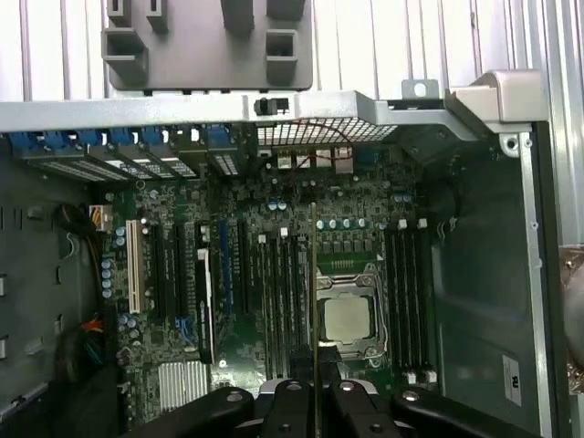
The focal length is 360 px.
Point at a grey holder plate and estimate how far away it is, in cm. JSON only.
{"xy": [161, 45], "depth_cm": 36.6}
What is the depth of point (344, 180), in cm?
36.2
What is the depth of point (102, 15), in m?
0.37
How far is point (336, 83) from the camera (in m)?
0.39
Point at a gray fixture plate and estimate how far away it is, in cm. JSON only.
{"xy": [195, 57], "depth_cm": 36.9}
